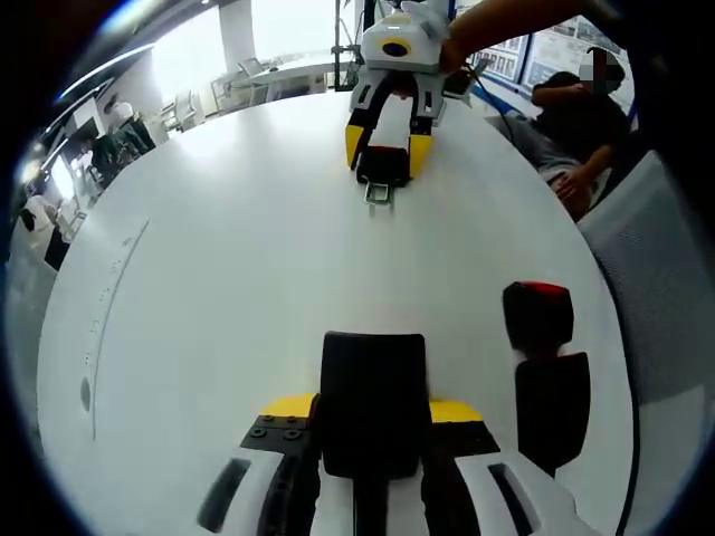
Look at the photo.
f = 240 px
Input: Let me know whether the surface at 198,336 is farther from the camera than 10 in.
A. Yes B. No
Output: B
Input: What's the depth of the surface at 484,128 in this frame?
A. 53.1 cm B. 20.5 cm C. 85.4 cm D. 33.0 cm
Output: D
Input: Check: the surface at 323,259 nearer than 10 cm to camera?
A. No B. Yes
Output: A
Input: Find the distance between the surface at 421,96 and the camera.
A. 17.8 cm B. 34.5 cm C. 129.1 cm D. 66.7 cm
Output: A
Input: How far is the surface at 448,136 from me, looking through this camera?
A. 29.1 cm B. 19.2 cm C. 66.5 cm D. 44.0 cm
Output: A
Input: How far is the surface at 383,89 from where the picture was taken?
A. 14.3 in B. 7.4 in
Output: B
